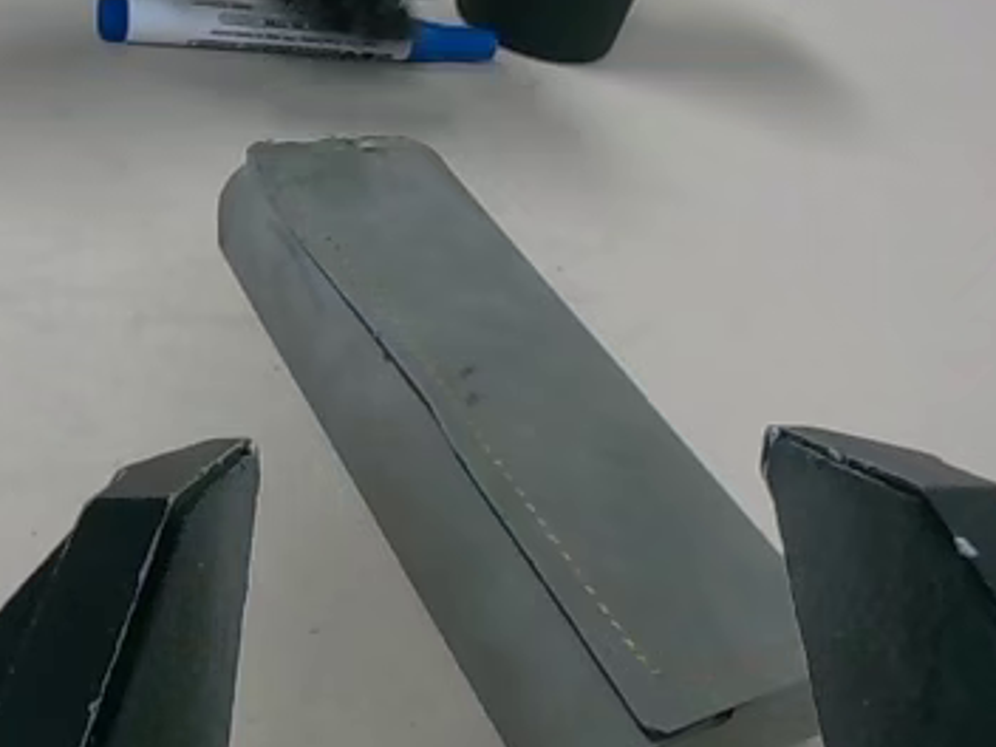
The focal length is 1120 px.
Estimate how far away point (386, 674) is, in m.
0.174
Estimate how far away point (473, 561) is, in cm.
16.7
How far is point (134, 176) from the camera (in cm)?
25.9
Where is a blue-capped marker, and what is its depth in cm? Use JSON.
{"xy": [131, 18], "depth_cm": 30.2}
